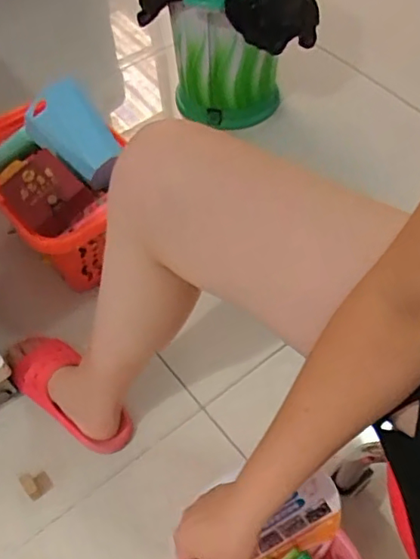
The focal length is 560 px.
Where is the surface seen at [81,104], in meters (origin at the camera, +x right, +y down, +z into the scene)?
(-0.242, -0.328, 1.067)

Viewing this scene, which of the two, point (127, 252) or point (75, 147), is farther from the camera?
point (75, 147)

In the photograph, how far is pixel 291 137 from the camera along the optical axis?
4.717ft

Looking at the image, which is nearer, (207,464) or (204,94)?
(207,464)

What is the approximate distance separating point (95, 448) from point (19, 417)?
143 mm

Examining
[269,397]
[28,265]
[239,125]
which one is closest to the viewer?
[269,397]

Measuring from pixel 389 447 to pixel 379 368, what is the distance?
0.165m

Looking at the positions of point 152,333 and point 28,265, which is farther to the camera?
point 28,265

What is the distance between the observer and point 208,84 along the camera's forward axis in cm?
124.5

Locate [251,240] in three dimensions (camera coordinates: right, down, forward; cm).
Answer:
(4.1, -3.8, 55.2)

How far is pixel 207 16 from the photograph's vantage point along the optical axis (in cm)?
105.5

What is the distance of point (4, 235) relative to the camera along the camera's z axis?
45.99 inches

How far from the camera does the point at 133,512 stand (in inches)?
31.55

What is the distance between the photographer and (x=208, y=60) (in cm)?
117.7

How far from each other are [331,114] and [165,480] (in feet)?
3.440

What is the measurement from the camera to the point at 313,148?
1.477 meters

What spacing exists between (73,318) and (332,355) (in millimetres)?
659

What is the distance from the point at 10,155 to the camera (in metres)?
1.020

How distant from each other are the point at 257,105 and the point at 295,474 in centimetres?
103.6

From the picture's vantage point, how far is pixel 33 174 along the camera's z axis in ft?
2.914

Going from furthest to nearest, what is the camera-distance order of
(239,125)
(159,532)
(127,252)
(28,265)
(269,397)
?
(239,125) > (28,265) > (269,397) > (159,532) > (127,252)

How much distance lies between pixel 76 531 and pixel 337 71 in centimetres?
121.7

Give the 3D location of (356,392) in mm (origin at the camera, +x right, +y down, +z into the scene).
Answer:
(115, 89, 432)
